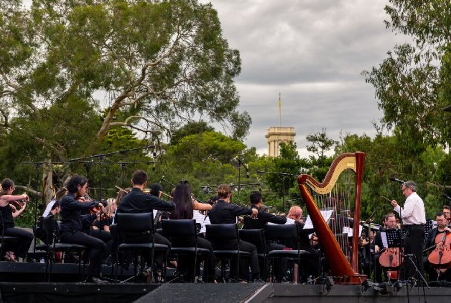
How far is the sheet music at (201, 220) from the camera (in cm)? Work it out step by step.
Edge pixels: (194, 209), (204, 232)
Physical size across the line of sight ~ 38.8 cm
Apparent size = sqrt((204 - 194)**2 + (232 - 209)**2) = 25 px
Focal length ~ 860 px
Distance = focal length * physical size / apparent size = 860 * 38.8 / 25 = 1334.7 cm
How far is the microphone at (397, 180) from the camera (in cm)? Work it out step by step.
Edge pixels: (389, 178), (404, 182)
Physical size across the line of sight ~ 24.8 cm
Apparent size = sqrt((404 - 389)**2 + (182 - 178)**2) = 16 px
Distance = focal length * physical size / apparent size = 860 * 24.8 / 16 = 1333.0 cm
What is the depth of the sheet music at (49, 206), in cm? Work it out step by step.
Edge pixels: (54, 198), (43, 217)
Physical size across the line of sight ~ 31.0 cm
Apparent size = sqrt((54 - 43)**2 + (217 - 198)**2) = 22 px
Distance = focal length * physical size / apparent size = 860 * 31.0 / 22 = 1211.8 cm
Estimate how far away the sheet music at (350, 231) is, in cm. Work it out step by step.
Edge pixels: (342, 232), (362, 230)
Physical size across the line of sight ~ 26.9 cm
Apparent size = sqrt((362 - 342)**2 + (232 - 230)**2) = 20 px
Distance = focal length * physical size / apparent size = 860 * 26.9 / 20 = 1156.7 cm
